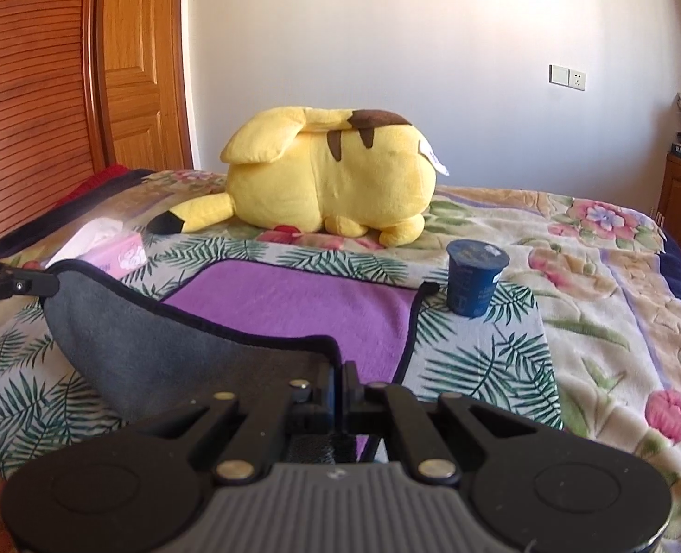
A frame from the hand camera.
As far as I can tell, the point at (600, 437) is 0.21 m from the camera.
Seen from the camera, the point at (493, 41) lies at a depth of 1.05 m.
The distance between the lens and the point at (439, 315) is 0.35 m.
From the viewpoint of this photo, the point at (216, 66) is 1.47 m away.
The camera is separated from the point at (550, 80) by 1.05 m.
In camera coordinates, the point at (542, 79) has a depth of 1.06 m.
From the lens, the point at (493, 72) is about 1.12 m away.
The direct distance between the point at (550, 80) and the point at (600, 437) works out to 1.41 m.
